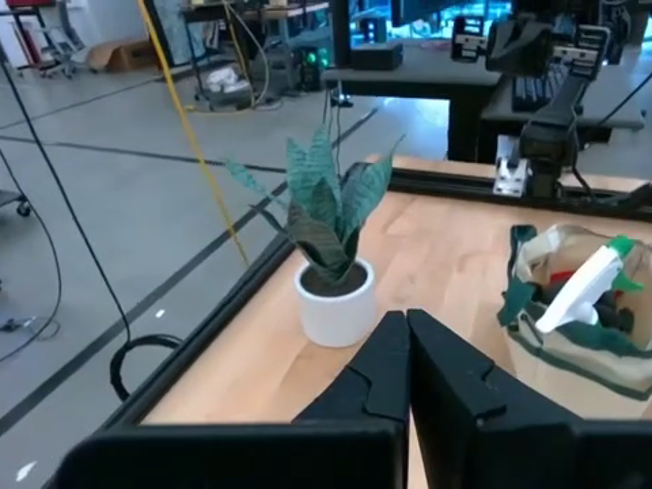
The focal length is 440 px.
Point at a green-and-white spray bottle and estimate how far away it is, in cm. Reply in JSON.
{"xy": [598, 277], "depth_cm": 32.8}
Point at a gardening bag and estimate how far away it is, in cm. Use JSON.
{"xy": [598, 367], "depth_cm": 34.2}
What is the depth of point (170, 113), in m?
4.512
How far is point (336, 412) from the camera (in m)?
0.060
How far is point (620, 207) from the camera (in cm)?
73.3
